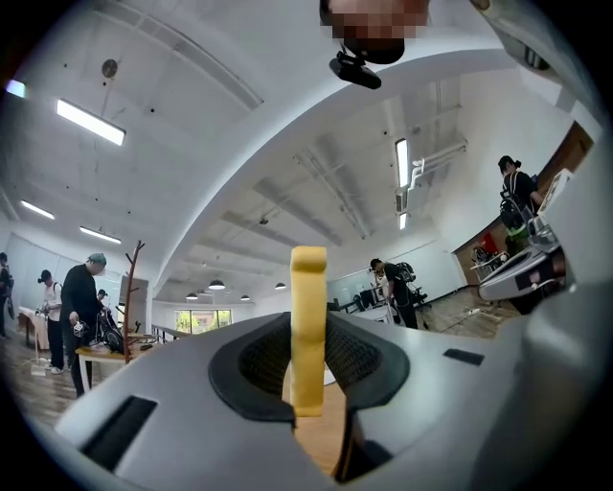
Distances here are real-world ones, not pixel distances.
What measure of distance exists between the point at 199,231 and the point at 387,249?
6148 mm

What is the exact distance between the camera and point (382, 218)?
4915 millimetres

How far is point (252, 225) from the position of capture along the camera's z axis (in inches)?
165.10

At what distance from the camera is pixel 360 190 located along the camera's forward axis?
341.4cm

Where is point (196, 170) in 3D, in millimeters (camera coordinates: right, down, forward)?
(-2052, -1380, 2195)

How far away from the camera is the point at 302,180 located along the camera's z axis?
3.013m

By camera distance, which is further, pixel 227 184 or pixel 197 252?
pixel 197 252

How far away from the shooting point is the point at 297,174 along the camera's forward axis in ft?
9.292

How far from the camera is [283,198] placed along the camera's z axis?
132.99 inches

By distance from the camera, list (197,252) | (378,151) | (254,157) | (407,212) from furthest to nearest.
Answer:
(197,252), (407,212), (378,151), (254,157)

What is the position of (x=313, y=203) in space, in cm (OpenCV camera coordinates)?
(22.8, -105.6, 380.9)

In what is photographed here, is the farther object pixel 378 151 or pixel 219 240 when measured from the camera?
pixel 219 240

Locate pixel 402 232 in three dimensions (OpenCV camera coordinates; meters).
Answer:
(4.036, -0.431, 5.323)

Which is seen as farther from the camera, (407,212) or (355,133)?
(407,212)

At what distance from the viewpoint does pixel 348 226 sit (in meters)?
5.325

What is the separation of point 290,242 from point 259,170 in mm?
4661

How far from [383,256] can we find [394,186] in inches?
121.62

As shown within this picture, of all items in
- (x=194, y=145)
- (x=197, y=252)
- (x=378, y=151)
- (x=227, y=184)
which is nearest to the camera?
(x=227, y=184)

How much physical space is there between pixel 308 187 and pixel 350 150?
1.242m

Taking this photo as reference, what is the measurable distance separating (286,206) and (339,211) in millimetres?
1699

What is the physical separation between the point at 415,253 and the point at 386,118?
16.327 feet

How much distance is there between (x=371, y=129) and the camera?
1.983m

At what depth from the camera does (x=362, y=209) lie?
13.821 feet
